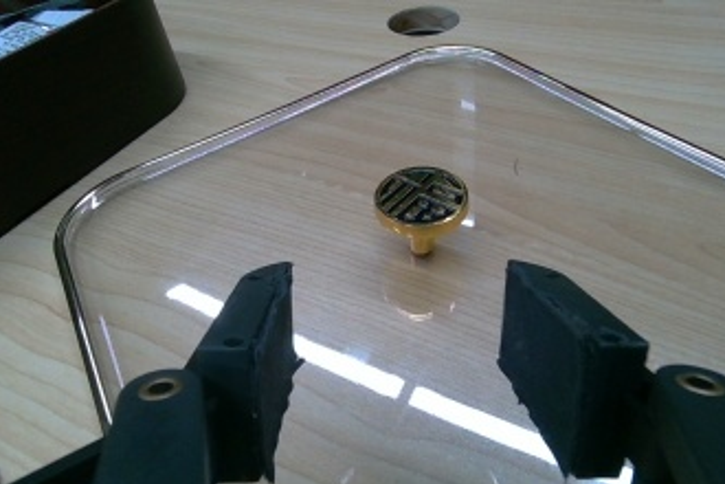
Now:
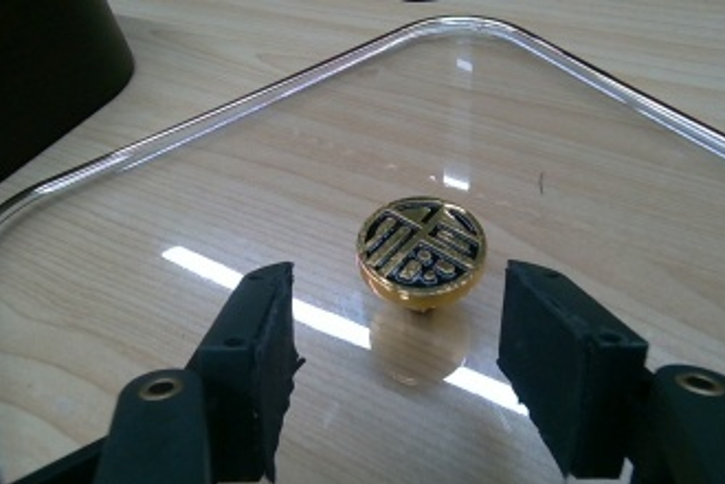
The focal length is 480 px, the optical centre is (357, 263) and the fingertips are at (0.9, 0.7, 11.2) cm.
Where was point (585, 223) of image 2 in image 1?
[548, 193]
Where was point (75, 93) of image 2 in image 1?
[143, 107]
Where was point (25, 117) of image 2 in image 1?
[106, 125]
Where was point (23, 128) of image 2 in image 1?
[104, 134]
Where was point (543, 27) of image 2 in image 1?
[521, 53]
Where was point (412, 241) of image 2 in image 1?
[413, 195]
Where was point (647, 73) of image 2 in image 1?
[603, 87]
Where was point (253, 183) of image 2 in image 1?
[288, 172]
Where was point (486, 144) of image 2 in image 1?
[473, 140]
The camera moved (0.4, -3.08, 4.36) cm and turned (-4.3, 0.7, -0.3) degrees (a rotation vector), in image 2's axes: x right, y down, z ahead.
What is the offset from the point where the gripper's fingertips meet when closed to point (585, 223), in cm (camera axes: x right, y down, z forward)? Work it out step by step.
In image 1: (548, 193)
Lens distortion: small
With the camera's turn undone = (548, 193) rotated by (4.3, -0.7, 0.3) degrees = (544, 157)
Parallax in y = 157 - 223 = -66 px
Pixels from centre = 157 - 263 = -106 px
Depth = (focal length * move down - pixels from centre * move ahead) / parallax = (480 * (-3.08) - (-106) * 4.36) / (-66) = (-1478.4 - (-462.16)) / (-66) = -1016.24 / (-66) = 15.4 cm
Right of the camera = (x - centre x) * depth / focal length = (585 - 357) * 15.4 / 480 = 7.3 cm
Down from the camera = (y - centre y) * depth / focal length = (223 - 263) * 15.4 / 480 = -1.3 cm
Offset = (right, down, depth) - fingertips = (7.3, -1.3, 15.4) - (0.9, 0.7, 11.2) = (6.4, -2.0, 4.2) cm
Between the fingers? no
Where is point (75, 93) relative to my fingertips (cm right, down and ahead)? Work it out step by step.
In image 1: (143, 107)
Lens distortion: small
With the camera's turn undone = (143, 107) rotated by (4.3, -0.7, 0.3) degrees = (131, 64)
Parallax in x = 131 - 75 = 56 px
Pixels from centre = 131 - 357 = -226 px
Depth = (focal length * move right - pixels from centre * move ahead) / parallax = (480 * 0.4 - (-226) * 4.36) / 56 = (192 - (-985.36)) / 56 = 1177.36 / 56 = 21.0 cm
Right of the camera ~ -12.4 cm
Down from the camera ~ -7.6 cm
Offset = (right, down, depth) - fingertips = (-12.4, -7.6, 21.0) - (0.9, 0.7, 11.2) = (-13.3, -8.3, 9.8) cm
Between the fingers? no
